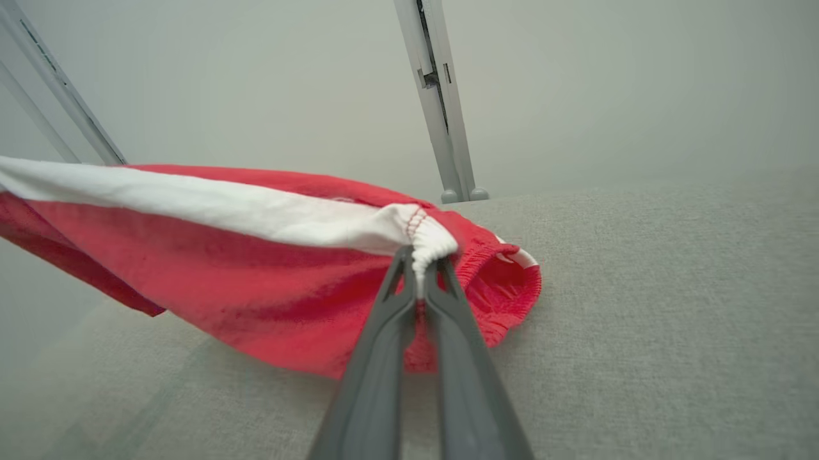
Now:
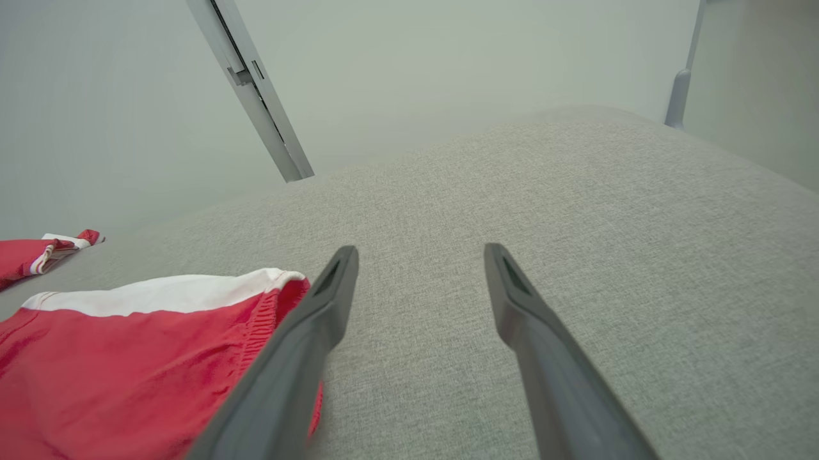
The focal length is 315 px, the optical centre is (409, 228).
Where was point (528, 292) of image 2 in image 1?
on the gripper
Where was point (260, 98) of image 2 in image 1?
[441, 102]
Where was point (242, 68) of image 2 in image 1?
[431, 70]
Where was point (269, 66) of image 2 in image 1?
[458, 71]
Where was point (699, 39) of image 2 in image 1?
out of view
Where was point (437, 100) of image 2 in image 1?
[650, 123]
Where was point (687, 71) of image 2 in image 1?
out of view
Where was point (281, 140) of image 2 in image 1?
[450, 147]
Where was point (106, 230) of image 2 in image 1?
hidden
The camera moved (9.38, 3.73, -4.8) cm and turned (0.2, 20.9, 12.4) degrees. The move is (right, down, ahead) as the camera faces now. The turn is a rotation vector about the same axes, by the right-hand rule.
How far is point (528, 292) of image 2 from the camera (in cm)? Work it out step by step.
Match in image 1: it moves with the camera, so can't triangulate
Depth ≈ 8.7 cm
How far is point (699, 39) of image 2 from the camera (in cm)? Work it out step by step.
Match in image 1: out of view, so can't triangulate
Depth ≈ 73.7 cm
